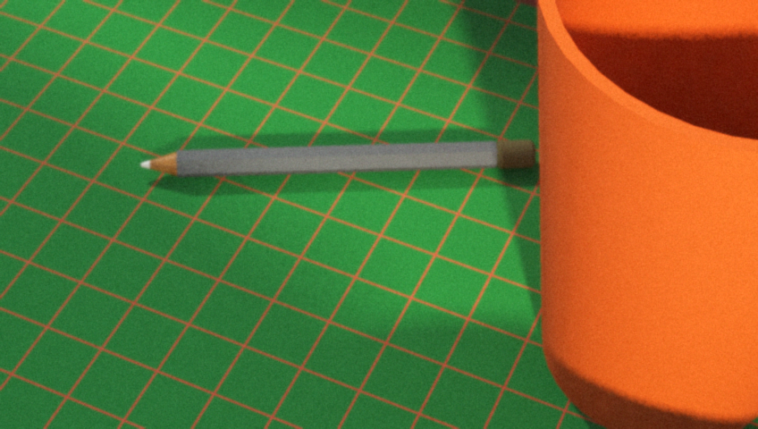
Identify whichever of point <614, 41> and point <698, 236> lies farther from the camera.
point <614, 41>
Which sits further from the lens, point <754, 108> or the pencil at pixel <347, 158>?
the pencil at pixel <347, 158>
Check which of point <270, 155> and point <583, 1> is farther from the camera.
point <270, 155>
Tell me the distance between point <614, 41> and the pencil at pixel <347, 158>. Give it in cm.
9.3cm
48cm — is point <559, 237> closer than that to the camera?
yes
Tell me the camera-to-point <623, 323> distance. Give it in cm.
30.6cm
